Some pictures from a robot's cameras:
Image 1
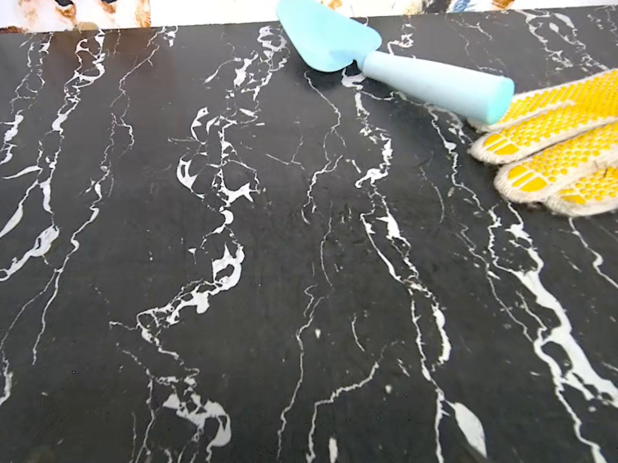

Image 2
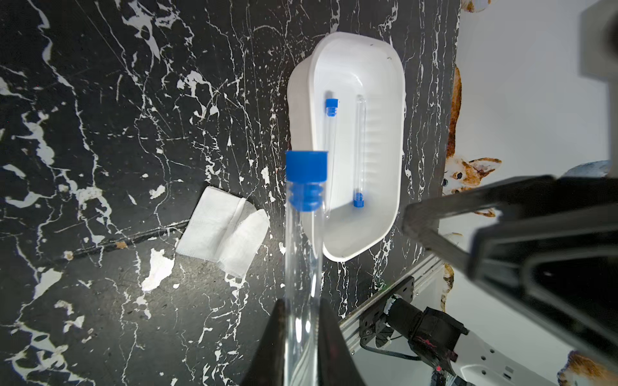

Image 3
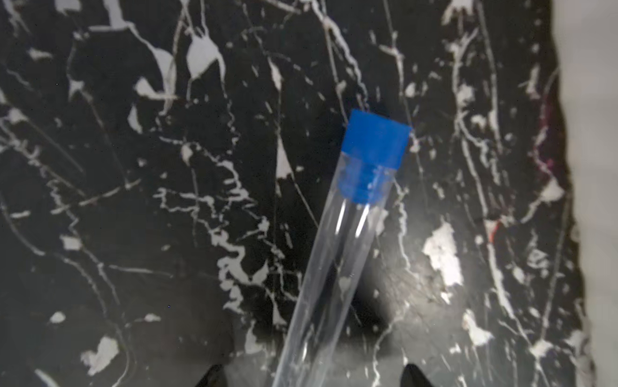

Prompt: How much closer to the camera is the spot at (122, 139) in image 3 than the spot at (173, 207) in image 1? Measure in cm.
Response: 13.6

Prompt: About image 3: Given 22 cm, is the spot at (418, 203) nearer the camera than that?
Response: yes

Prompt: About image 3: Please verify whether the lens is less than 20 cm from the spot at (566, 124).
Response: yes

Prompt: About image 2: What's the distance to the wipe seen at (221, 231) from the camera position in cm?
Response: 23.8

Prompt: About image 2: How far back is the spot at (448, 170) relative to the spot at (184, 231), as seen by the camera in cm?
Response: 40.9

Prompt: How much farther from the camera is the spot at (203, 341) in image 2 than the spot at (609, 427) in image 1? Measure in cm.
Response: 9.0

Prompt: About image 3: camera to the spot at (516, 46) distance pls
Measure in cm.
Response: 8.4

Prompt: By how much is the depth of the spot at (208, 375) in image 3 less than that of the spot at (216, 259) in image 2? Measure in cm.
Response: 15.7

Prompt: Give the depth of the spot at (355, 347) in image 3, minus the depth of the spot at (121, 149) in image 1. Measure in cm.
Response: -15.0

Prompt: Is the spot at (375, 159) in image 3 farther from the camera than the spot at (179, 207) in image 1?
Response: no

